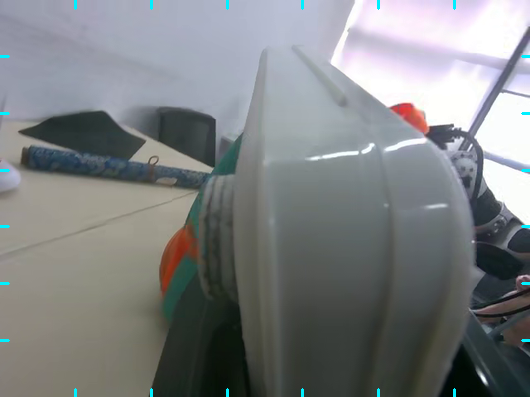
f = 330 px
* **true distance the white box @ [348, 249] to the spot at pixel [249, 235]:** 16 millimeters
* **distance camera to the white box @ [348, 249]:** 52 millimeters
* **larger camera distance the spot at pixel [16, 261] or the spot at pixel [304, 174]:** the spot at pixel [16, 261]
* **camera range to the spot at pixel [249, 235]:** 56 millimeters
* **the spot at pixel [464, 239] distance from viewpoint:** 53 millimeters
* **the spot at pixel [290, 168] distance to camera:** 56 millimeters
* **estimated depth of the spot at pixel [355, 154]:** 60 millimeters
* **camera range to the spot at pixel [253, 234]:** 55 millimeters
